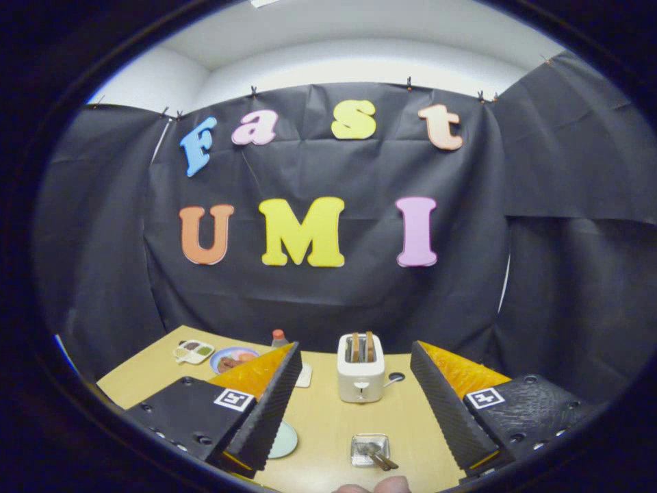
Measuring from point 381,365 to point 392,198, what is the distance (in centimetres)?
68.1

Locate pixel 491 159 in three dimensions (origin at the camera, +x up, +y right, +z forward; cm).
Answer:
(45.9, 70.8, 70.7)

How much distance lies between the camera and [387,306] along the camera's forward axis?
0.851 m

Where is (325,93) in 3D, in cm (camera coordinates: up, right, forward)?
(83.7, -5.0, 80.3)

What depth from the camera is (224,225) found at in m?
0.915

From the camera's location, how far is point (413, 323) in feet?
2.765

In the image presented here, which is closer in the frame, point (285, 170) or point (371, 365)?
point (371, 365)

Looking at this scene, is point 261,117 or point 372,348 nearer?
point 372,348

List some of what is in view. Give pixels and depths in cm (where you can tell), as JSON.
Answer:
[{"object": "small divided snack tray", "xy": [192, 351], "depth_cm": 65.5}, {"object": "white toaster", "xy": [360, 376], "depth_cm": 44.1}, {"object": "orange-capped bottle", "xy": [280, 337], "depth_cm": 56.2}, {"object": "pale green plate", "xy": [283, 441]}, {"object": "wire cutlery holder", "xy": [370, 450]}]

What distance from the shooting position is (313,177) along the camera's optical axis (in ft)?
2.803

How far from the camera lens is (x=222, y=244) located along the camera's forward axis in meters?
0.920

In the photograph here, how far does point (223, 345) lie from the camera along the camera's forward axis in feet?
2.520

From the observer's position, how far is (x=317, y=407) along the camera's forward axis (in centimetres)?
46.0

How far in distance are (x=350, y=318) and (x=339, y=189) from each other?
1.988 ft

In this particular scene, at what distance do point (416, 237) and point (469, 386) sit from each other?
80.6 centimetres

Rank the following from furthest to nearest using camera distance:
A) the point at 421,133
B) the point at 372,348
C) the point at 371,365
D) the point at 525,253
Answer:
the point at 421,133 → the point at 525,253 → the point at 372,348 → the point at 371,365

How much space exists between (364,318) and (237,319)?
0.590 metres

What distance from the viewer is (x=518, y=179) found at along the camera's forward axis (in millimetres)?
610
